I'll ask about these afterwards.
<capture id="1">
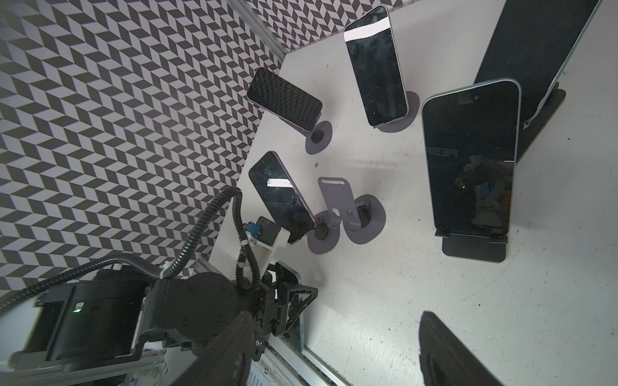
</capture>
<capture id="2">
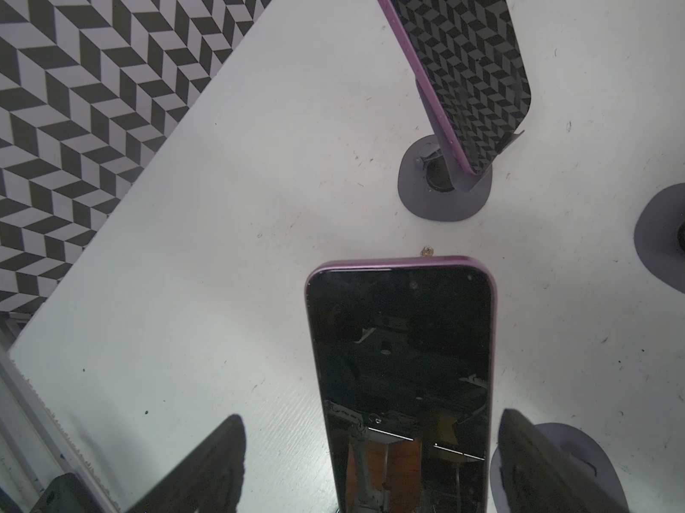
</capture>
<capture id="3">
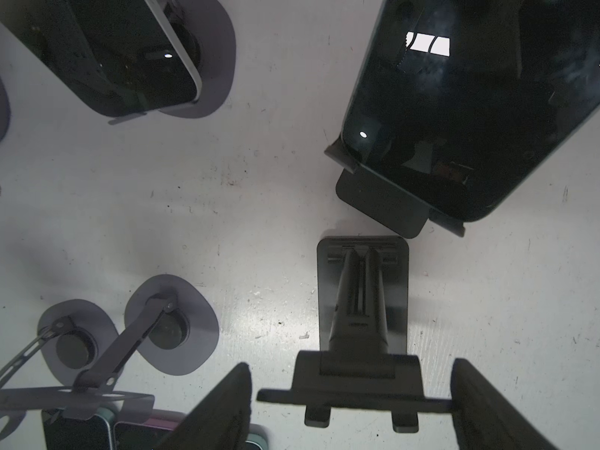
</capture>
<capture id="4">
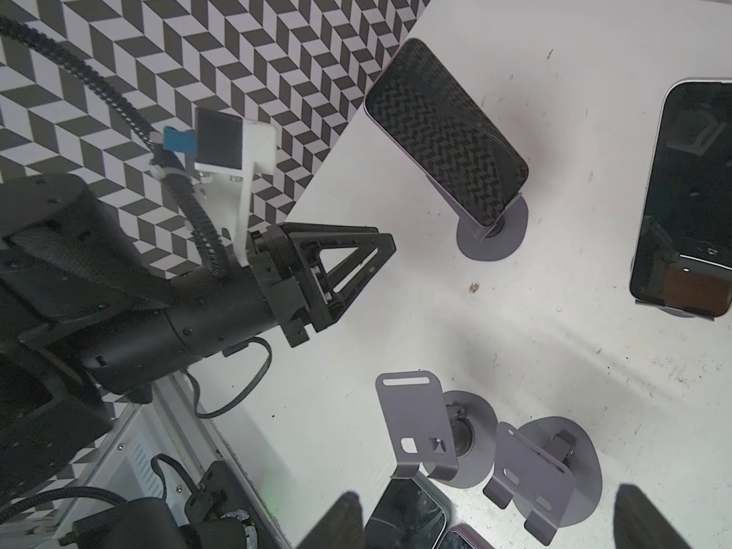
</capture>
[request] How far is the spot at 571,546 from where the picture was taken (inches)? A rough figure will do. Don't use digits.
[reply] ten inches
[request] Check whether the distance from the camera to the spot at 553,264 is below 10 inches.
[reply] no
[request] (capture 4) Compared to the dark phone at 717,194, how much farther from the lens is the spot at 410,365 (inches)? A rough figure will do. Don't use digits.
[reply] eight inches
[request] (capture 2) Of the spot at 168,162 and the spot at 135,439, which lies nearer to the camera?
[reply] the spot at 135,439
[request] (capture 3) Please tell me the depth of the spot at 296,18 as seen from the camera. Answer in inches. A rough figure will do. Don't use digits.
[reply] eight inches
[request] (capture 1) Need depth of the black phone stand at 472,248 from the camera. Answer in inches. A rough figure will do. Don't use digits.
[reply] eleven inches
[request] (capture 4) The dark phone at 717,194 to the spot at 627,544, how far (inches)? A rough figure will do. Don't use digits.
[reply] nine inches
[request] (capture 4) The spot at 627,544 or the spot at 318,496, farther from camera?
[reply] the spot at 318,496
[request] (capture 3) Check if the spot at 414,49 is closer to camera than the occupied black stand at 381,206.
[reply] yes
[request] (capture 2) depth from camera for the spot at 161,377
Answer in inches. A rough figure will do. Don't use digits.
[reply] eleven inches
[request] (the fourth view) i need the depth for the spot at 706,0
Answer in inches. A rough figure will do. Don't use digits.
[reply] fourteen inches
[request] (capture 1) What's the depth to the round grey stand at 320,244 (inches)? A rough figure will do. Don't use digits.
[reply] seventeen inches
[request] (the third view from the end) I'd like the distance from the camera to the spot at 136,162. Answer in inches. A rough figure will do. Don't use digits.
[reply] fifteen inches
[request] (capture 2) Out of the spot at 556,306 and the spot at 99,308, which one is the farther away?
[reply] the spot at 99,308
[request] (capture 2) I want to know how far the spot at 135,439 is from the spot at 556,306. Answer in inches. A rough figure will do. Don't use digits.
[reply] fifteen inches
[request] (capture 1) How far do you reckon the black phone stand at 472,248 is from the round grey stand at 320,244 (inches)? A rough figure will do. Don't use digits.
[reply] ten inches
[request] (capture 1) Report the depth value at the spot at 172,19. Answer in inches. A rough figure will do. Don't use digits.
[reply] twenty-two inches
